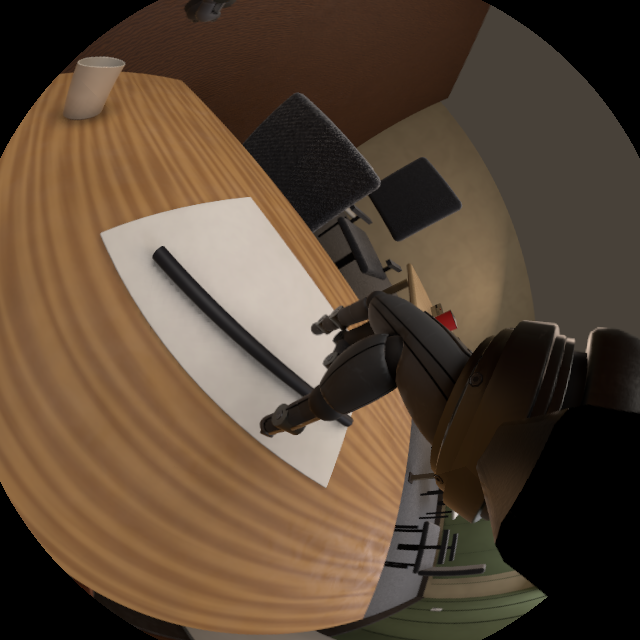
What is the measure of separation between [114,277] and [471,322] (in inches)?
207.88

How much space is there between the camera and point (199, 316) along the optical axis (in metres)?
0.178

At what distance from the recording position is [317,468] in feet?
0.683

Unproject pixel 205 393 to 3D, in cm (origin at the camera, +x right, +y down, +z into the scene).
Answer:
(-9.7, 6.2, 15.9)

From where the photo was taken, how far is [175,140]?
0.209 m

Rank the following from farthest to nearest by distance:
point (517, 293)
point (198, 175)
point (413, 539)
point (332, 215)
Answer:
point (517, 293) → point (413, 539) → point (332, 215) → point (198, 175)

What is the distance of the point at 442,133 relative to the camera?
7.736 feet

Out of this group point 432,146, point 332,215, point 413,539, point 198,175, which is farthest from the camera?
point 432,146

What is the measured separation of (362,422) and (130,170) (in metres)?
0.487

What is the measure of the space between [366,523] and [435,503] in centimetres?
397.7

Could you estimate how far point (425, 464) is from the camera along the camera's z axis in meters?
2.466

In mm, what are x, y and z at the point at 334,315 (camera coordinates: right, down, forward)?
(10, -3, 150)

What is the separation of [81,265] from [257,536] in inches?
11.12

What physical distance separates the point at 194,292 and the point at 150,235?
0.083 metres

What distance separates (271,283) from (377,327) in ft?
0.669

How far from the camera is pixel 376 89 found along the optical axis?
1.225 meters

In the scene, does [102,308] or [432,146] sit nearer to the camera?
[102,308]

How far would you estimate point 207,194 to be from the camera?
0.780ft

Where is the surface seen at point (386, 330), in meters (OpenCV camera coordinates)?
(0.028, 0.004, 0.089)

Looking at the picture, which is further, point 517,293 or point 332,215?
point 517,293

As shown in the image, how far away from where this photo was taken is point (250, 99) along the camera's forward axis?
0.821m

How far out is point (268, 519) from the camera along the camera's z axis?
0.139 m

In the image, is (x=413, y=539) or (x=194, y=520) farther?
(x=413, y=539)
